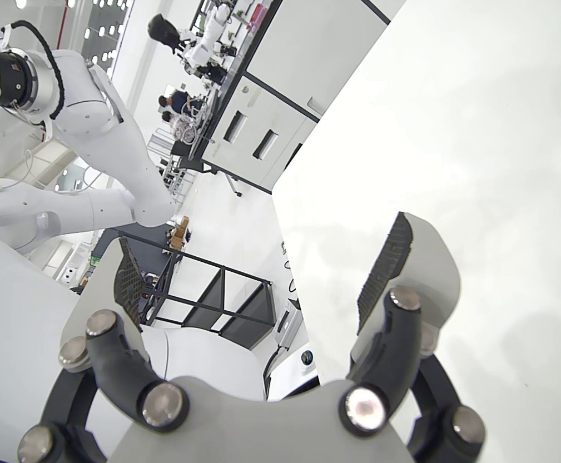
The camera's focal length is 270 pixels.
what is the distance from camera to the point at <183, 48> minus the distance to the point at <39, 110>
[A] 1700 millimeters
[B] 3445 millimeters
A
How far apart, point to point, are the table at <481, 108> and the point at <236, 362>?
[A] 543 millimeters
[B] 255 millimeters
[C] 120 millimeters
A
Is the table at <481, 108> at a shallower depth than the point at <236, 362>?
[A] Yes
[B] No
A
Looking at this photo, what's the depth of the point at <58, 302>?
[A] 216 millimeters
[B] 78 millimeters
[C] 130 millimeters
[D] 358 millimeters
D
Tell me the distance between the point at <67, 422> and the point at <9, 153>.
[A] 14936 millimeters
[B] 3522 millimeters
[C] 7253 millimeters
C
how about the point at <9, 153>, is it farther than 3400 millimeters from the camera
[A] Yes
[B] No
A
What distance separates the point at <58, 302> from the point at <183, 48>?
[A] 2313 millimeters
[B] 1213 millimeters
A
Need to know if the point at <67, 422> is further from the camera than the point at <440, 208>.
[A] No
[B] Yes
A
